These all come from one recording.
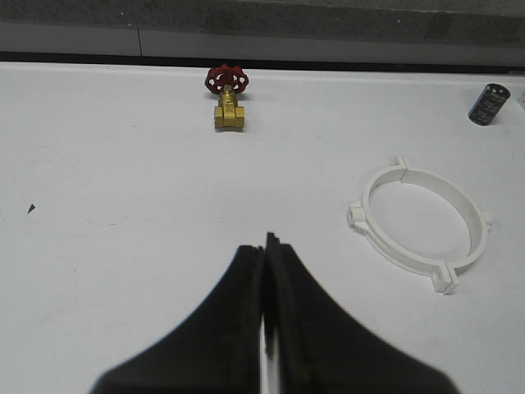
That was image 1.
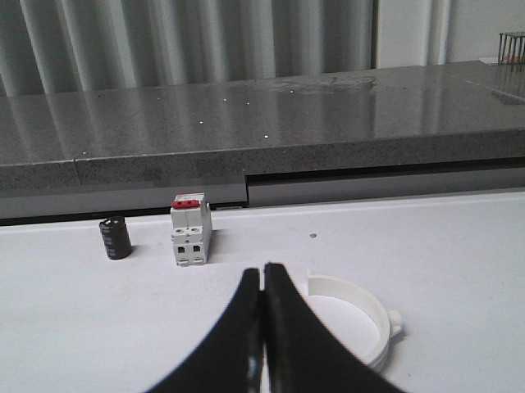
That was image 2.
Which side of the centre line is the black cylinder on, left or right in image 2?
Left.
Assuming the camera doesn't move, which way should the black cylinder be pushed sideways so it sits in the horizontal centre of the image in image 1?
Left.
